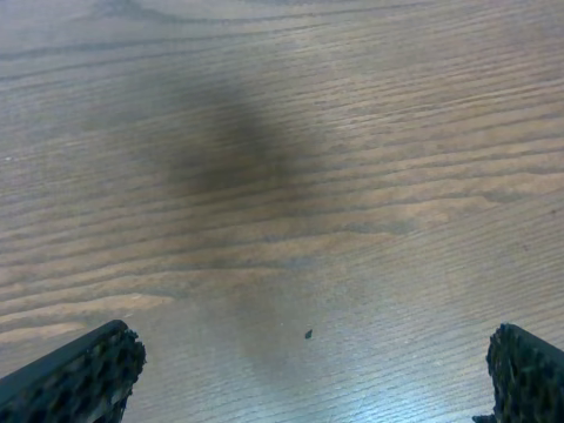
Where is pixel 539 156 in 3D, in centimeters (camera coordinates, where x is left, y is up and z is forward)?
(-20.5, 4.4, 28.5)

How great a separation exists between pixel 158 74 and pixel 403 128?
20.0 centimetres

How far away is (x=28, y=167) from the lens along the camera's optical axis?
0.971ft

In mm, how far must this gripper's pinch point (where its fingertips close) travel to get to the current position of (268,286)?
174

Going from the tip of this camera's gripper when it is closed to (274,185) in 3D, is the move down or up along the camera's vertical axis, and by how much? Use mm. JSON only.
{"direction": "up", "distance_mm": 53}

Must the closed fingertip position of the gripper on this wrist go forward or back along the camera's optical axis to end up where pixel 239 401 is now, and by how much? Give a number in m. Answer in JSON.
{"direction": "forward", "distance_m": 0.154}

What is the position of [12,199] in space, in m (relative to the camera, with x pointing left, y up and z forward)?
(0.193, 0.009, 0.290)

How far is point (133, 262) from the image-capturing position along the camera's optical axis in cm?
27.5

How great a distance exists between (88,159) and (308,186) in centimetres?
16.5

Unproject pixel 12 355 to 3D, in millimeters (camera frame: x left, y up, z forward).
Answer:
(174, -94, 262)

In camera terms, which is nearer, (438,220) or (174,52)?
(438,220)

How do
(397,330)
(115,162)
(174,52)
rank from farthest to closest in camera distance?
1. (174,52)
2. (115,162)
3. (397,330)

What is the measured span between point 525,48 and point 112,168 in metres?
0.354

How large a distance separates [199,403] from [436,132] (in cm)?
26.0

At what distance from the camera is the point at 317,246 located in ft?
0.896

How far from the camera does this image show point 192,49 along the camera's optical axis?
319mm

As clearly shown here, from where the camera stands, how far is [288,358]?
0.834 feet

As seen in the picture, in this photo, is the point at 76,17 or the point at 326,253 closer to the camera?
the point at 326,253

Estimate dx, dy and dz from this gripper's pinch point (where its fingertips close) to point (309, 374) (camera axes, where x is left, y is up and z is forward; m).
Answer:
(-0.011, -0.074, 0.156)

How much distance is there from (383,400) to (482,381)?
69mm

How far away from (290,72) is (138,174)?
143mm

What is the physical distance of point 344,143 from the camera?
293 mm

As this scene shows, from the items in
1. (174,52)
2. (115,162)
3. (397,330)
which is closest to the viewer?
(397,330)

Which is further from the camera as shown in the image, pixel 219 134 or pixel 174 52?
pixel 174 52

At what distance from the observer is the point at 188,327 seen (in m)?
0.262

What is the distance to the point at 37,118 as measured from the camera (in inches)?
12.07

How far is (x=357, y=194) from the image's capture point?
0.282 metres
